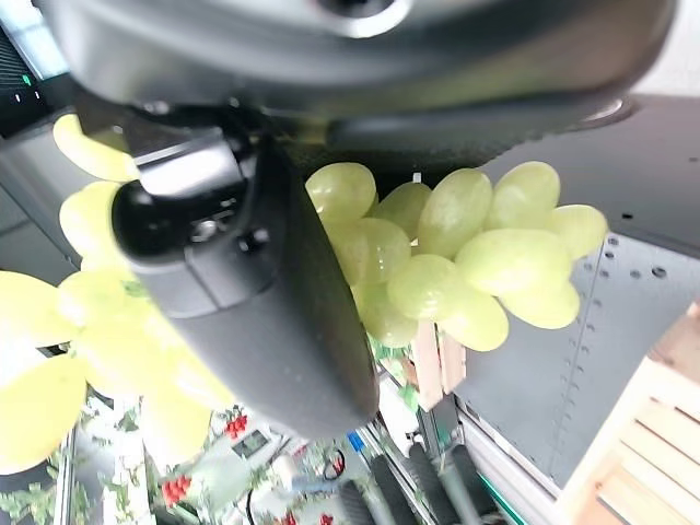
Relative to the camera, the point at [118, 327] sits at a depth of 10.2 centimetres.
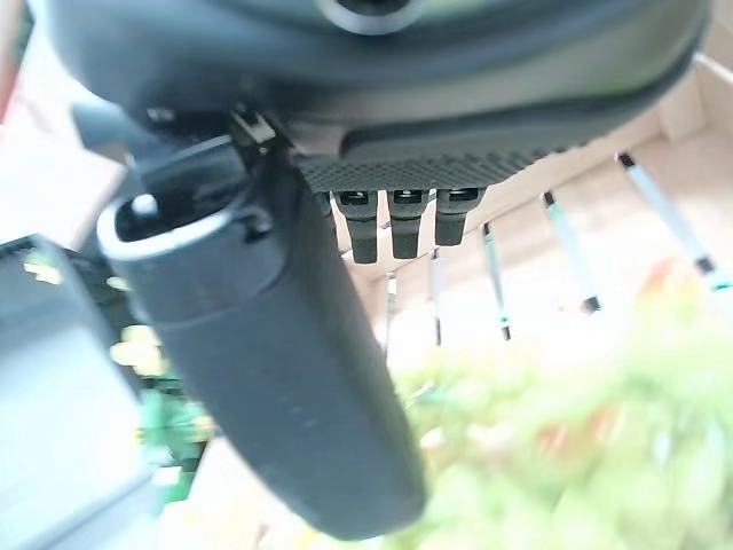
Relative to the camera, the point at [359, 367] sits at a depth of 7.1 centimetres.
